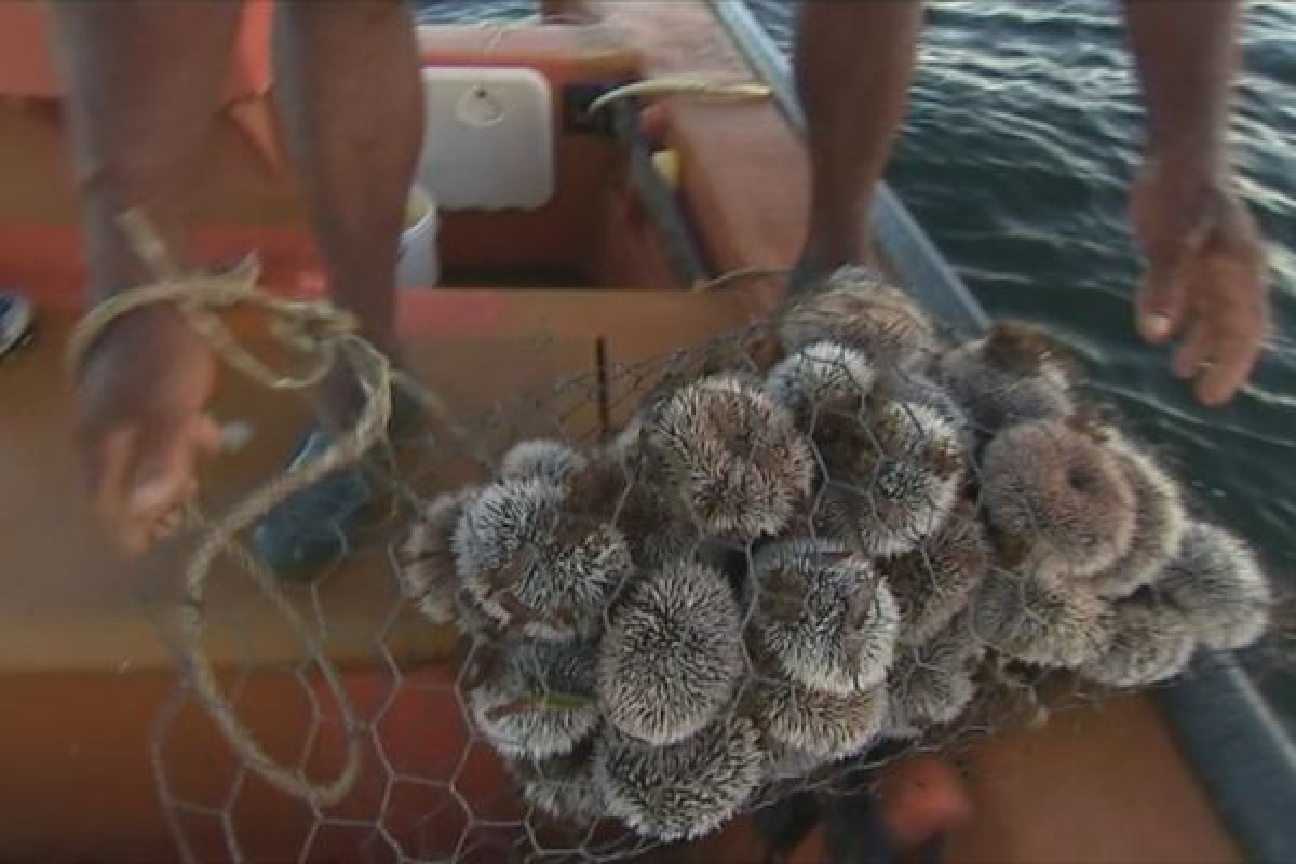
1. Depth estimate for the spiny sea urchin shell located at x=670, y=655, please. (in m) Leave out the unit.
1.46
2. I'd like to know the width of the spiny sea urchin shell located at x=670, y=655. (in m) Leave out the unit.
0.09
